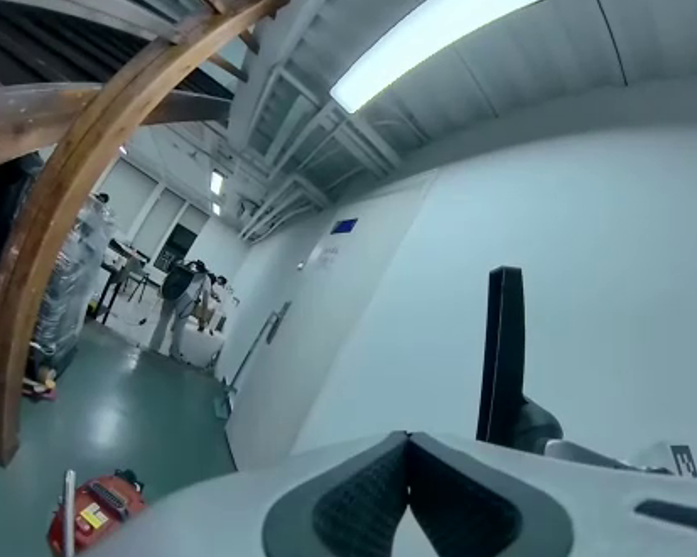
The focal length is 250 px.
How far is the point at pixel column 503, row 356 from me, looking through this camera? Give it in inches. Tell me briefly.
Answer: It's roughly 6.7 inches from the lens.
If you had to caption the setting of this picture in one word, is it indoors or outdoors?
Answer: Indoors
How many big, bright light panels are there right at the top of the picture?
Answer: There is one big, bright light panel at the top.
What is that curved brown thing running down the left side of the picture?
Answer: It looks like a curved wooden beam, part of some wooden frame.
